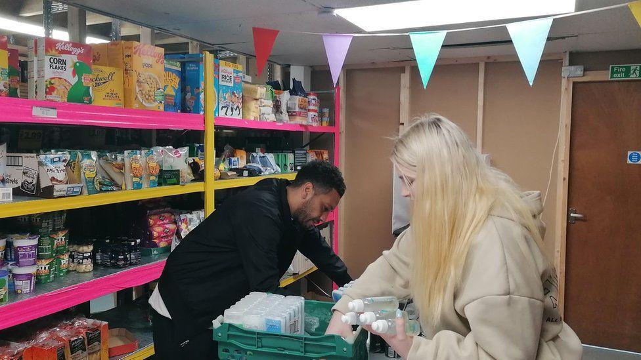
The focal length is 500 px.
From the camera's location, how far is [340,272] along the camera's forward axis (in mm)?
2572

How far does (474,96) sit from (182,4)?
2.84 m

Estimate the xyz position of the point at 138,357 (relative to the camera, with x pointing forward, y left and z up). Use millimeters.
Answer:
(2600, 957, -934)

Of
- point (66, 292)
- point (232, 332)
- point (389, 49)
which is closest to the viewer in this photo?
point (232, 332)

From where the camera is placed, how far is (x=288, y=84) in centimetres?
475

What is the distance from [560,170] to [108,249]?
3.61 meters

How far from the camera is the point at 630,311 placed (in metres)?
4.23

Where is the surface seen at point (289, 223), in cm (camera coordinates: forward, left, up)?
(248, 15, -22)

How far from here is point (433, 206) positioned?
135 centimetres

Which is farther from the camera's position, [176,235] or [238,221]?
[176,235]

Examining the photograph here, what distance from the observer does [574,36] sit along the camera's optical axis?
3447 mm

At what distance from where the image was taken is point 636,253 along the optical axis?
13.8ft

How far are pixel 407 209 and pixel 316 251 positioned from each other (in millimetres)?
1832

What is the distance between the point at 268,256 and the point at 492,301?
3.73ft

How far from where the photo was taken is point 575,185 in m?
4.32

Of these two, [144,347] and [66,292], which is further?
[144,347]

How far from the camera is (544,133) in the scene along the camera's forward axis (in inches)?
169

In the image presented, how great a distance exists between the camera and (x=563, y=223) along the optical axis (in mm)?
4273

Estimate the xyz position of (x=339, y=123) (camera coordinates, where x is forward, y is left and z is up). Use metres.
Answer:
(4.89, -0.19, 0.56)

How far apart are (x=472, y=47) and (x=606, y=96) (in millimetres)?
1296

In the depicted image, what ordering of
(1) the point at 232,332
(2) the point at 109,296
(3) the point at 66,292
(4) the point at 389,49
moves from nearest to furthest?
1. (1) the point at 232,332
2. (3) the point at 66,292
3. (2) the point at 109,296
4. (4) the point at 389,49

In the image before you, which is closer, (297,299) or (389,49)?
(297,299)

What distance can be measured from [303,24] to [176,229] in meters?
1.46
